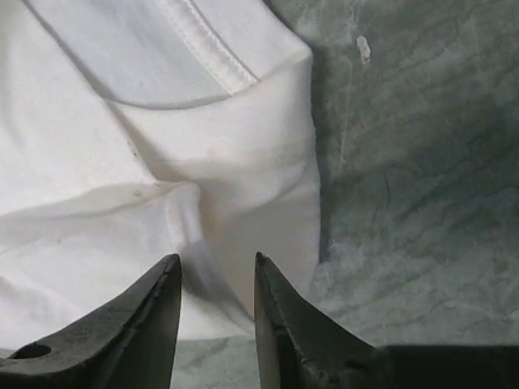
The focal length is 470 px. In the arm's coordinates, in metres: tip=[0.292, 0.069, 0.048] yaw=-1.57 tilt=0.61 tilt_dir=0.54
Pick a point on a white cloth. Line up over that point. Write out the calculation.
White cloth: pixel (75, 100)
Where the gripper would land: (242, 235)
Error right in the picture ≈ -0.071 m
Error up in the picture ≈ 0.044 m
Picture right, in the arm's axes = (cos(yaw), sin(yaw)) = (cos(-1.57), sin(-1.57)) = (0.001, -1.000)
Picture up, in the arm's axes = (-sin(yaw), cos(yaw)) = (1.000, 0.001)
Move = error right × picture right + error up × picture up = -0.071 × (0.001, -1.000) + 0.044 × (1.000, 0.001) = (0.044, 0.071) m
Target = tip + move = (0.292, 0.069) + (0.044, 0.071) = (0.336, 0.140) m
Distance to move = √(0.044² + 0.071²) = 0.084 m
Lined up to begin with (within 0.02 m)? 0.084 ≥ 0.02, so no
